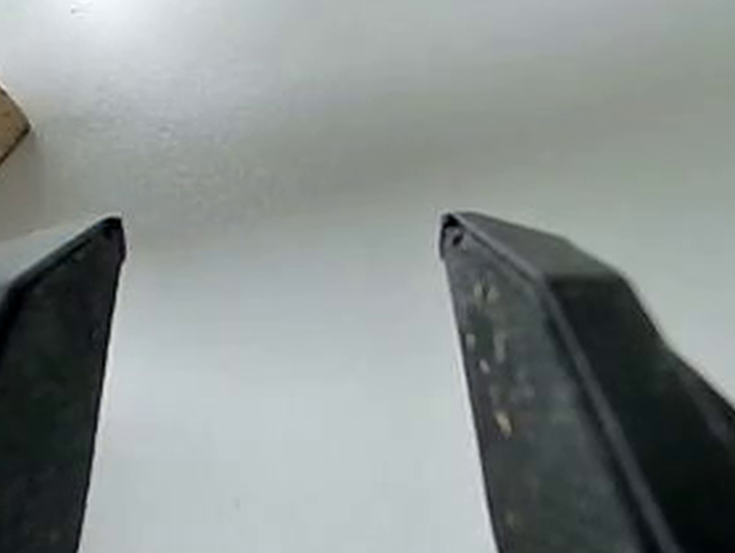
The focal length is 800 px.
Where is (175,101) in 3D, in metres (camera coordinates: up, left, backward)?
(0.041, 0.045, -0.181)

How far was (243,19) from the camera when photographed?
0.645 feet

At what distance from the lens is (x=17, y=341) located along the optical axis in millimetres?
70

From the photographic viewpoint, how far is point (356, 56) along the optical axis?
17.4 cm

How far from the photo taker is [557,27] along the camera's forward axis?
0.533 feet

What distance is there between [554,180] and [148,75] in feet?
0.351

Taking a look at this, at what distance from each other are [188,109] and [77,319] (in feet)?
0.336

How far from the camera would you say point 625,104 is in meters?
0.144

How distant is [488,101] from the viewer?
154 millimetres

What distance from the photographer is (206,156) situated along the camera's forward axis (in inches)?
6.49

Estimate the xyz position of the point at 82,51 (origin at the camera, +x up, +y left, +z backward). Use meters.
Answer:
(0.061, 0.077, -0.207)

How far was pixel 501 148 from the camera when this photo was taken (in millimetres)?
144

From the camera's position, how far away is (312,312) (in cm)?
13.1

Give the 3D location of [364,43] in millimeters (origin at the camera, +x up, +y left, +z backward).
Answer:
(53, 1, -177)

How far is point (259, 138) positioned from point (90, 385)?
86 millimetres
